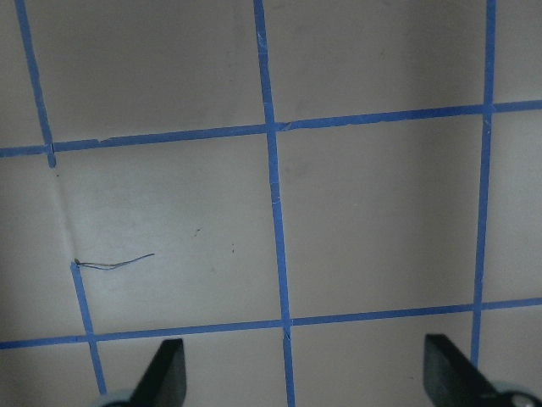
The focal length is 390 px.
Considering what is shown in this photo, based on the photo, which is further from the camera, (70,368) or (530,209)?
(70,368)

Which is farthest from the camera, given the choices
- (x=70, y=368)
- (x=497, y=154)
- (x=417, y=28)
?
(x=70, y=368)

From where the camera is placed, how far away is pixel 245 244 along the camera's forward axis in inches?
18.35

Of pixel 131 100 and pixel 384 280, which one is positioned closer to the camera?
pixel 131 100

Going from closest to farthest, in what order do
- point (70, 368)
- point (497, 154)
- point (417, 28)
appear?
point (417, 28) < point (497, 154) < point (70, 368)

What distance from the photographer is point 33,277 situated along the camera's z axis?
1.555 feet

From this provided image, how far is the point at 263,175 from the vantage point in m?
0.446

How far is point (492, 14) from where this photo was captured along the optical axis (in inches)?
15.98

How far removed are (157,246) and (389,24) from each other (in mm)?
354

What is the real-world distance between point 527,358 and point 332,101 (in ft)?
1.372

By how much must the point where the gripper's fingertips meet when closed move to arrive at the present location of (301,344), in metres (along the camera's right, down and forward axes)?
(0.025, 0.121, 0.340)

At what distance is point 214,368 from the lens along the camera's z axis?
508 millimetres

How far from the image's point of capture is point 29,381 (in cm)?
51.0

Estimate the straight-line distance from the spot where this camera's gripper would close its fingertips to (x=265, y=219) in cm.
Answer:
30.2

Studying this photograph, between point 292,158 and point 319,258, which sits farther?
point 319,258

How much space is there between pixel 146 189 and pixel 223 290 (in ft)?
0.498

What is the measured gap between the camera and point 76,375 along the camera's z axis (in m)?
0.508

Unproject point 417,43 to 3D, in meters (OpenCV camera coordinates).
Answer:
(0.152, -0.168, 0.413)

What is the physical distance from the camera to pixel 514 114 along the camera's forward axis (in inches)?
17.00

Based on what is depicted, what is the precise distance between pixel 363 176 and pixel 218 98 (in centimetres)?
18.3

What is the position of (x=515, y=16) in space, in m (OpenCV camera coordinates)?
(0.253, -0.195, 0.407)

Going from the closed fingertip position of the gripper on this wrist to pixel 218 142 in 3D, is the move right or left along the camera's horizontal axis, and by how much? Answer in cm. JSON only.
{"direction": "left", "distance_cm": 7.2}

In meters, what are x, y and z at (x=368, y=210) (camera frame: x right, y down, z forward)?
(0.111, 0.008, 0.458)

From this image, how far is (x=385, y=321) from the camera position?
1.618 feet

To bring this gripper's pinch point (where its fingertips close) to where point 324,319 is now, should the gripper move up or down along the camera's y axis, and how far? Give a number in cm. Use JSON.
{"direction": "down", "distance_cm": 8.7}

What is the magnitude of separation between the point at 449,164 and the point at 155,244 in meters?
0.351

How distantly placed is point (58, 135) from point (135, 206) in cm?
11.3
